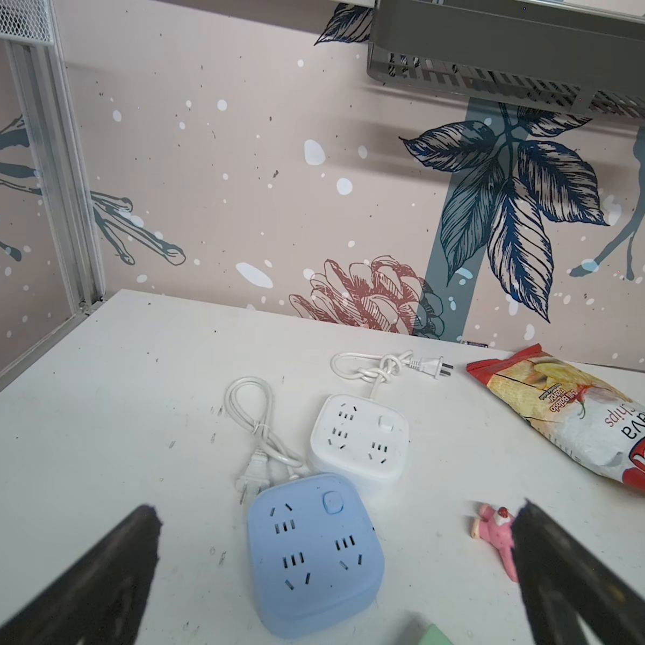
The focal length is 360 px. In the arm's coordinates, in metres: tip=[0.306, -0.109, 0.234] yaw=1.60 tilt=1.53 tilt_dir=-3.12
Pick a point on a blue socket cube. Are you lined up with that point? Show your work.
Blue socket cube: at (315, 552)
Where the gripper would land if lowered vertically: below the image
Gap right in the image ≈ 0.019 m
Gap up in the image ≈ 0.100 m
Image right, in the arm's axes = (cos(yaw), sin(yaw)) = (cos(1.60), sin(1.60)) = (-0.029, 1.000)
Image up, in the arm's axes = (-sin(yaw), cos(yaw)) = (-1.000, -0.029)
Move = gap right · image right + gap up · image up = 0.019 · (-0.029, 1.000) + 0.100 · (-1.000, -0.029) = (-0.101, 0.016) m
Target = tip + move = (0.306, -0.109) + (-0.101, 0.016) = (0.205, -0.093) m
Length of the move = √((-0.101)² + 0.016²) = 0.102 m
Lined up (within 0.02 m)? 0.102 ≥ 0.02, so no
